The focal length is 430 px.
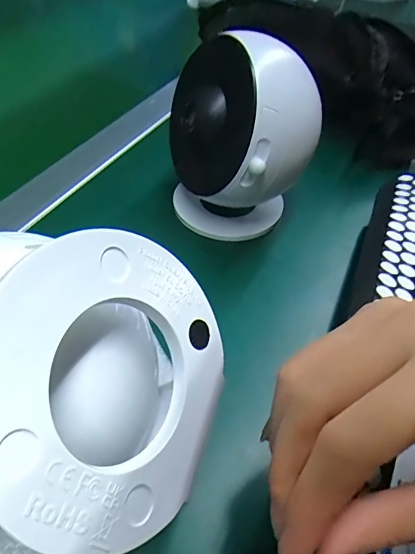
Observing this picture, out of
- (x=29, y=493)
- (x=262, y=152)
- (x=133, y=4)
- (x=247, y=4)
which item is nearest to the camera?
(x=29, y=493)

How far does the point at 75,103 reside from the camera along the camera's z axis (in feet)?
3.89

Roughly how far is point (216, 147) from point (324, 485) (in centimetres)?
21.0

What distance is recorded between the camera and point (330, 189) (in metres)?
0.34

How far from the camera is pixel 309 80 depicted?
274 millimetres

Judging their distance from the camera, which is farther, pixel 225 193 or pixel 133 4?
pixel 133 4

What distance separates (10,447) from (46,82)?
126.2 centimetres

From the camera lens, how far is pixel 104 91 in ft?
3.69

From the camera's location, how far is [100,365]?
0.436ft

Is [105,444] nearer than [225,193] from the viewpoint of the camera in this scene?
Yes

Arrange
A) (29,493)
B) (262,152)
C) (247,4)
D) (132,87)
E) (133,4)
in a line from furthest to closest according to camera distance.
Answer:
1. (132,87)
2. (133,4)
3. (247,4)
4. (262,152)
5. (29,493)

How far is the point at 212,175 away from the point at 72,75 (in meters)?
1.02

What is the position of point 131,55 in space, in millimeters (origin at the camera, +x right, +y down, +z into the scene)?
(-175, -512, 1003)

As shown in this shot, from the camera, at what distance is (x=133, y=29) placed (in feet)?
3.13

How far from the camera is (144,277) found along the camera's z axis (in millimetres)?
132

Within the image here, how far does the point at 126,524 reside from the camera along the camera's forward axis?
11.5cm

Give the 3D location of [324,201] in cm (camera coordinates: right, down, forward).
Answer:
(9.1, -5.9, 33.7)

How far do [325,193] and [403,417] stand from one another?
250 millimetres

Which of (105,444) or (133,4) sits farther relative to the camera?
(133,4)

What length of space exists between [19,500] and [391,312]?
11.6 cm

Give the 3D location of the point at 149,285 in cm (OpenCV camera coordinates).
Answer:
(-1.8, 0.3, 13.3)

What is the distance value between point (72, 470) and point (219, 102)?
223 millimetres

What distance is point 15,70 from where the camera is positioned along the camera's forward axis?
1.15 metres
